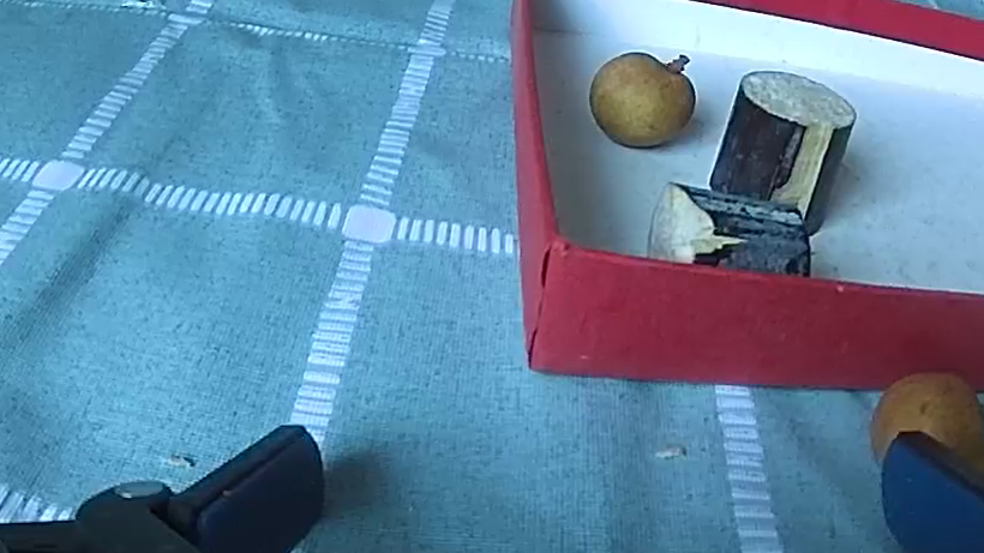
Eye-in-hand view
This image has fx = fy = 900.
**Question:** Hit the brown round fruit near <640, 97> sideways toward the nearest side edge of the frame. Which way is that, right or left? Format: JSON
**Answer:** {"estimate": "right"}

**Question:** If this photo were rotated 90 degrees counterclockwise, would the brown round fruit near <640, 97> end up nearer the bottom or top? Format: JSON
**Answer:** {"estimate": "top"}

